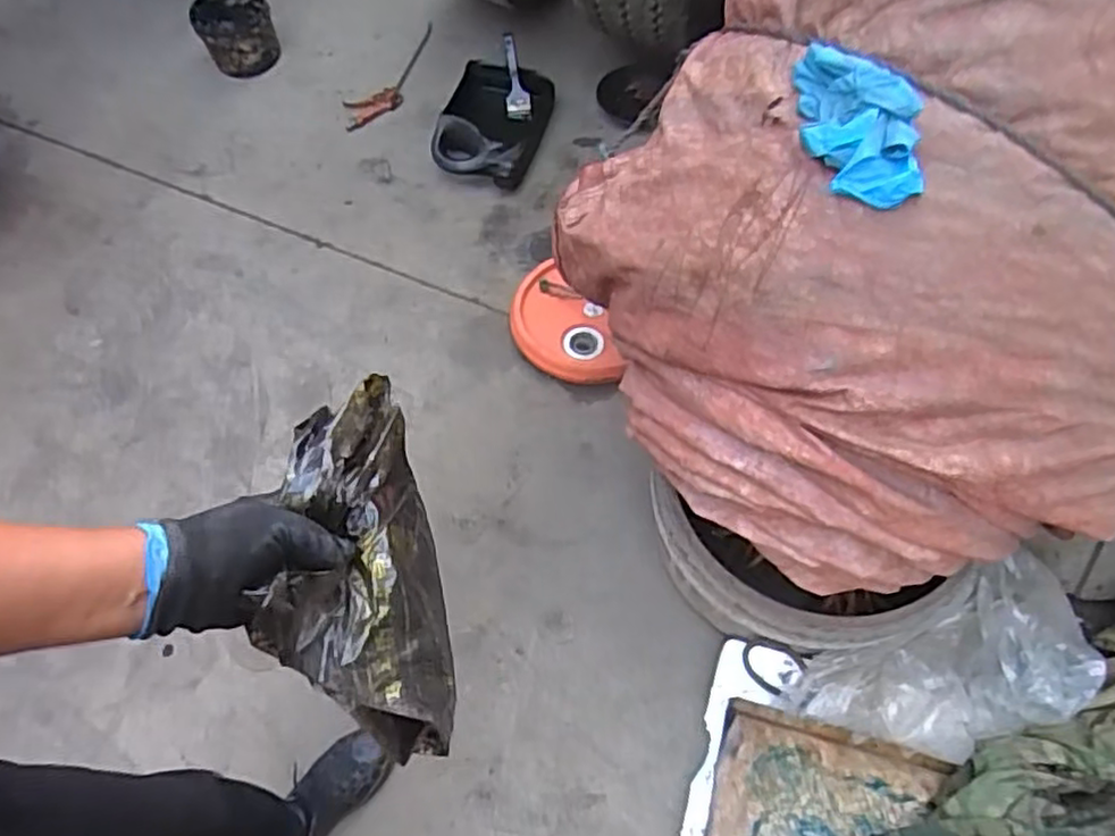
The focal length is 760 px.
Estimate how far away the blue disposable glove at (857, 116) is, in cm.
67.2
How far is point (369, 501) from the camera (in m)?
0.511
